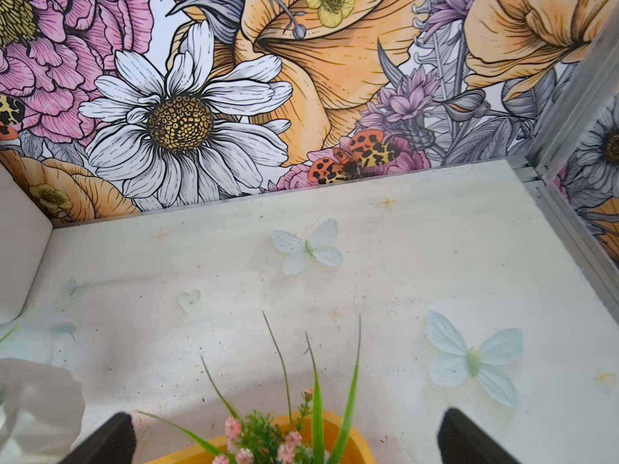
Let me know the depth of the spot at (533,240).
Roughly 44 cm.
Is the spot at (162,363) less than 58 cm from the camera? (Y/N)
Y.
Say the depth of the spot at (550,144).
Roughly 52 cm.
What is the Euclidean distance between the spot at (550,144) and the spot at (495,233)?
Roughly 18 cm.
